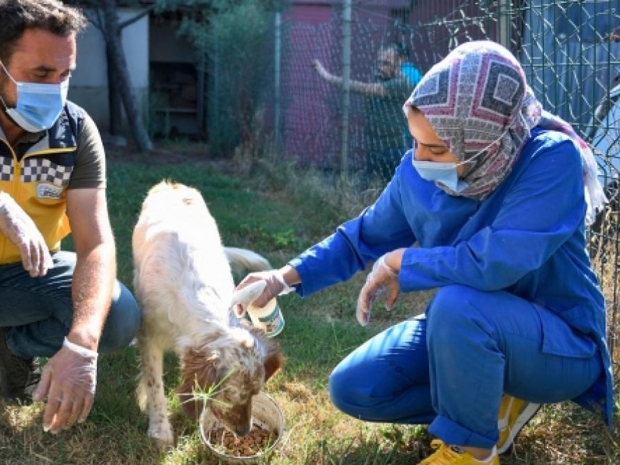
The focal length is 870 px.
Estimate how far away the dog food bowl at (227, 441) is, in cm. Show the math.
Edge pixels: (198, 427), (285, 427)
True size ≈ 32.1 cm
Size in pixels = 285 − 198 = 87 px
Depth = focal length × true size ÷ size in pixels = 870 × 32.1 ÷ 87 = 321.0 cm
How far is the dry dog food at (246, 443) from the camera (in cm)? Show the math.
Edge pixels: (210, 445), (278, 434)
True size ≈ 25.2 cm
Size in pixels = √((278 − 210)² + (445 − 434)²) = 69 px
Depth = focal length × true size ÷ size in pixels = 870 × 25.2 ÷ 69 = 317.7 cm
